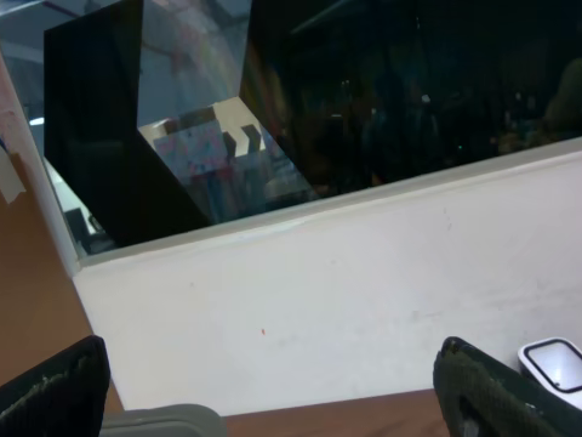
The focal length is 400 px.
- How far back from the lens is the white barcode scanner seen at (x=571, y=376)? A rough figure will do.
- 58 centimetres
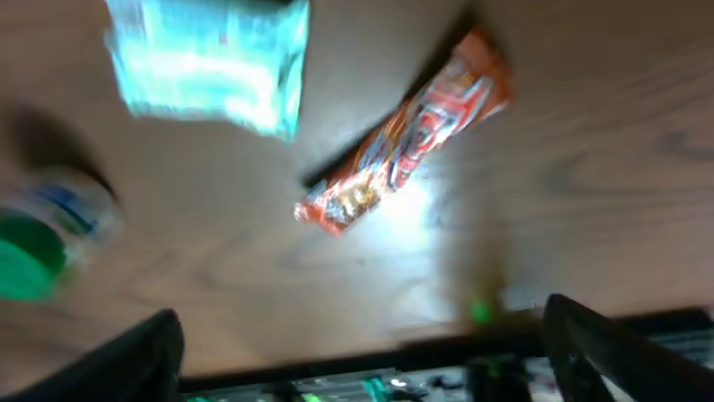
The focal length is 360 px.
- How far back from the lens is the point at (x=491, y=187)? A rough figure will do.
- 28 centimetres
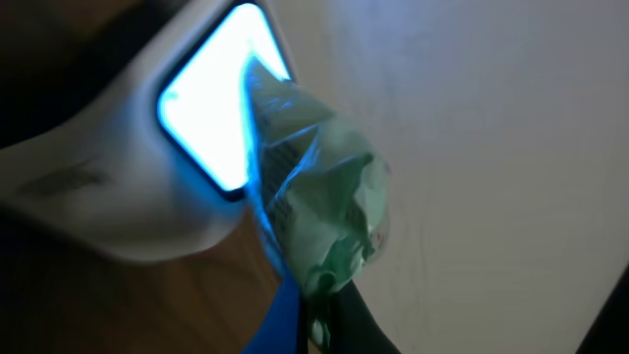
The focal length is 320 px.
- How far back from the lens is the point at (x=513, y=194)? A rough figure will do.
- 30 centimetres
